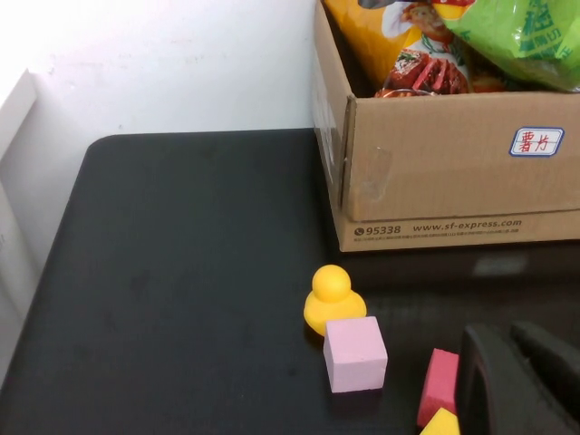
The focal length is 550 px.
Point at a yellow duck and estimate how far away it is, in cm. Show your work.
Location: (331, 301)
Edge pixels: (316, 271), (338, 318)
Span in pixels = √((338 − 316)² + (318 − 271)²) = 52 px
Real span ≈ 3.9 cm
Distance from the camera = focal length × real span ÷ span in pixels = 550 × 3.9 ÷ 52 = 41.2 cm
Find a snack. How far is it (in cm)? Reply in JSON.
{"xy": [528, 36], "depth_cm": 34.0}
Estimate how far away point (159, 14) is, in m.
0.55
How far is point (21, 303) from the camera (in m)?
0.63
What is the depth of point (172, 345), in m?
0.41
